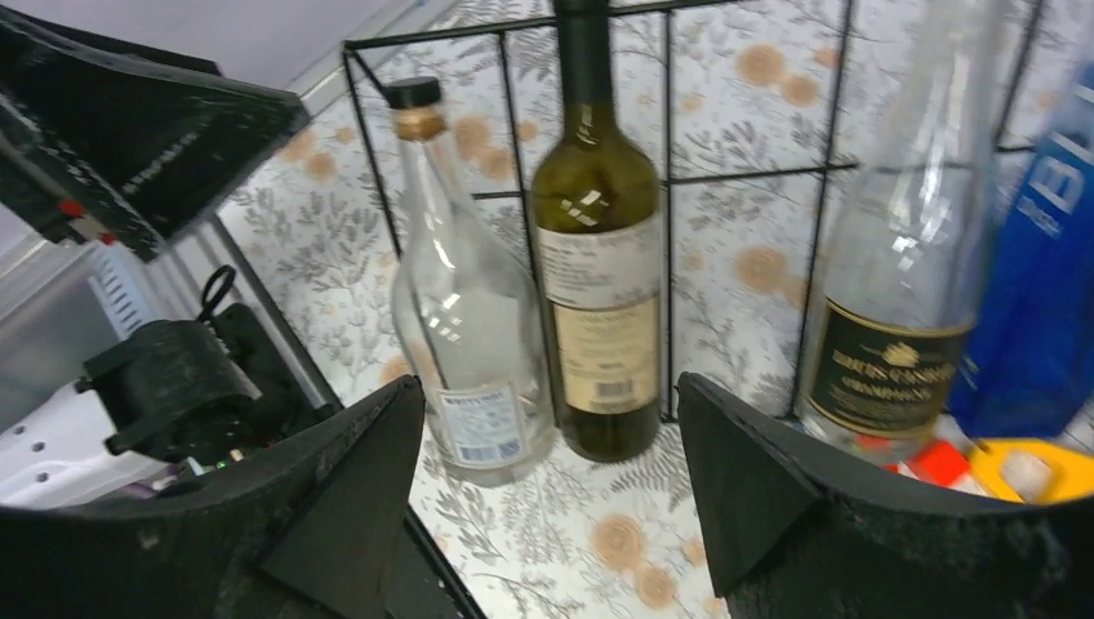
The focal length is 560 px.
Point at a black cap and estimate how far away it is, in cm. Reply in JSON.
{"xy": [416, 90], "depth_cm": 26.6}
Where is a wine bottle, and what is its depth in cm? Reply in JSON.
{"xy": [898, 277], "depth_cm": 29.0}
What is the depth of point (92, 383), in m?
0.340
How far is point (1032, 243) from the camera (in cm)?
29.7
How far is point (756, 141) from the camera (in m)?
0.465
